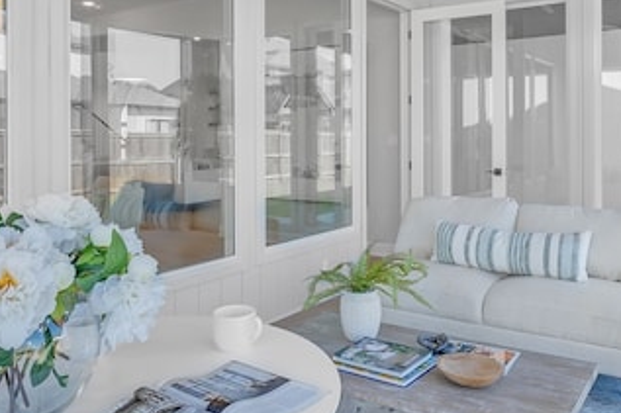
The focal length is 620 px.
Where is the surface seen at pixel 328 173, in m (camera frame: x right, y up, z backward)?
(0.14, 0.27, -4.67)

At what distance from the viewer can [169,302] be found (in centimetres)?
328

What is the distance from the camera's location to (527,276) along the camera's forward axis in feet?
10.2

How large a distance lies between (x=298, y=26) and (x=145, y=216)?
177cm

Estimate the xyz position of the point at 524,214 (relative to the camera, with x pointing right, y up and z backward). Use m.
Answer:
(1.18, -0.03, -3.40)

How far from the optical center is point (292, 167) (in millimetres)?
4271

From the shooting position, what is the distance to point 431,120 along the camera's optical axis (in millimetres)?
5460

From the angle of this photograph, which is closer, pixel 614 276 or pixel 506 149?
pixel 614 276

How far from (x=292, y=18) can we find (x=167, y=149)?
1.41m

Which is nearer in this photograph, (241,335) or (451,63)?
(241,335)

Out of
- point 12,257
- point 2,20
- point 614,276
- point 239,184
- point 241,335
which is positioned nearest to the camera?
point 12,257

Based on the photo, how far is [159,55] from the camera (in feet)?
10.6

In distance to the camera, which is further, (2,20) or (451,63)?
(451,63)

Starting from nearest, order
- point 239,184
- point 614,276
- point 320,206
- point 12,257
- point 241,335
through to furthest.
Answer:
point 12,257
point 241,335
point 614,276
point 239,184
point 320,206

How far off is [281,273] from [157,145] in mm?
1281

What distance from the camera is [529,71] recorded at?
5.06 meters

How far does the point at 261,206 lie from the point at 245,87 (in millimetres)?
756

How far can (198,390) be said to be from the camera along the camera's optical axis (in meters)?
1.36

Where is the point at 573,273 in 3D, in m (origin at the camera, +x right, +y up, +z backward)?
(1.27, -0.31, -2.99)

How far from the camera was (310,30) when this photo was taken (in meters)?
4.30

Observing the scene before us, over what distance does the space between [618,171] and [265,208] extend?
2.88 meters

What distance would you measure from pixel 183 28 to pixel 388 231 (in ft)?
10.4

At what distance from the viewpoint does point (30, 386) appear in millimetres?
1132
